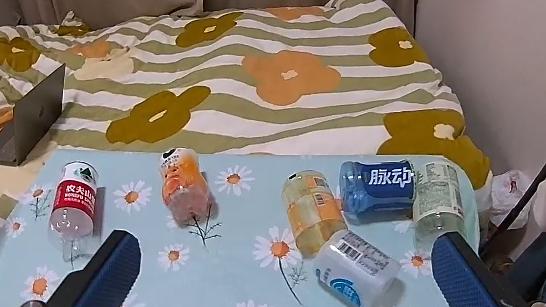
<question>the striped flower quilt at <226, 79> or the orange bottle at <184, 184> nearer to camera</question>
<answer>The orange bottle</answer>
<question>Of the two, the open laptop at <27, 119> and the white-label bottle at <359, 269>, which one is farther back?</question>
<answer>The open laptop</answer>
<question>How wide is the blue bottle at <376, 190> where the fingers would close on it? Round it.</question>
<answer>9 cm</answer>
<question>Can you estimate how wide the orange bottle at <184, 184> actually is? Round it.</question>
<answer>6 cm</answer>
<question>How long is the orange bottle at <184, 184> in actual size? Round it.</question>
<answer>10 cm</answer>
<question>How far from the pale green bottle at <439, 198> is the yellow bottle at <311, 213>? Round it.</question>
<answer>15 cm</answer>
